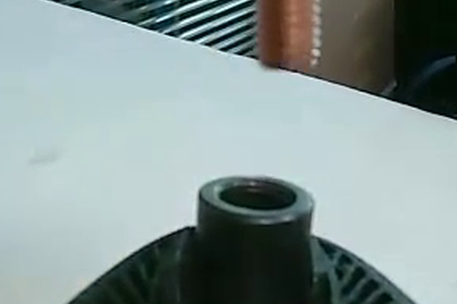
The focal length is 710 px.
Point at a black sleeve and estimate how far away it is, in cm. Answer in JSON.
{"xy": [249, 284], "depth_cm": 12.6}
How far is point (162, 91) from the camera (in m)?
0.568
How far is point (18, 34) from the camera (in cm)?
67.5
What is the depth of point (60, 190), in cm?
43.5
